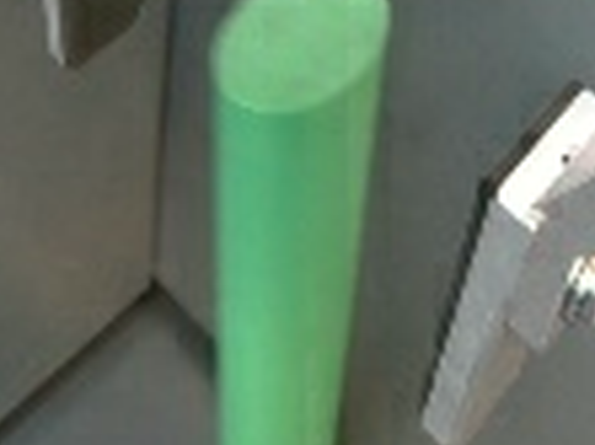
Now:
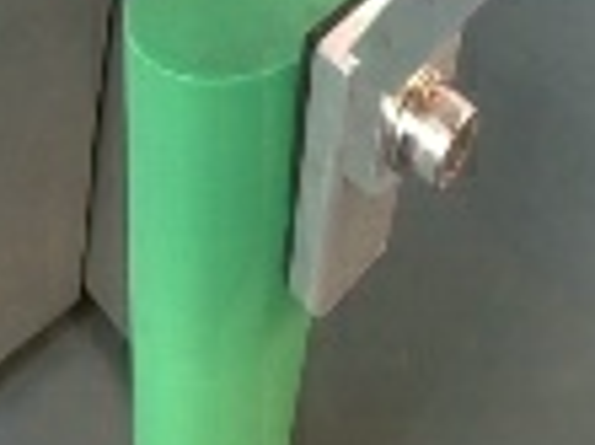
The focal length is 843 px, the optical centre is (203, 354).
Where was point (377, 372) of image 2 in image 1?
[426, 335]
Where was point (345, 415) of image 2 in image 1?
[399, 374]
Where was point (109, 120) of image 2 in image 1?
[173, 124]
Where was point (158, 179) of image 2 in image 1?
[266, 183]
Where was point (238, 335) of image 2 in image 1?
[326, 306]
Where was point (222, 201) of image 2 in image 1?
[318, 198]
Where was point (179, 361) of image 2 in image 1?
[276, 330]
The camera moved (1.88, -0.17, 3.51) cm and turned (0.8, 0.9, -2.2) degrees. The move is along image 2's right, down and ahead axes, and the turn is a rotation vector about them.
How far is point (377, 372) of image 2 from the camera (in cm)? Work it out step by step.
Match in image 1: (426, 335)
Lens distortion: small
With the camera's turn undone = (426, 335) rotated by (-0.8, -0.9, 2.2) degrees = (412, 355)
Parallax in x = 412 - 377 = 35 px
Pixels from centre = 412 - 203 = 209 px
Depth = (focal length × move right - pixels from centre × move ahead) / parallax = (843 × 1.88 - 209 × 3.51) / 35 = (1584.84 - 733.59) / 35 = 851.25 / 35 = 24.3 cm
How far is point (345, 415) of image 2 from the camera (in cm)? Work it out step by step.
Match in image 1: (399, 374)
Lens distortion: small, but non-square pixels can throw off triangulation
Estimated depth ≈ 24.0 cm
